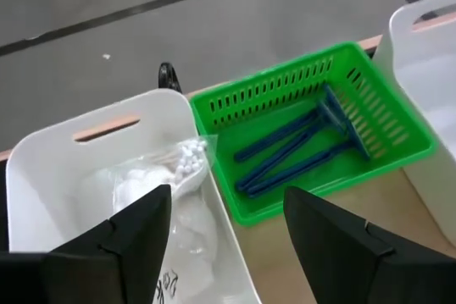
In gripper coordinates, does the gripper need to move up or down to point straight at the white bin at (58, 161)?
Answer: down
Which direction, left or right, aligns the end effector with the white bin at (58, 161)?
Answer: left
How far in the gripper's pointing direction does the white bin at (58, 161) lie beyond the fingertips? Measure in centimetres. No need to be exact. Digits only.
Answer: 12
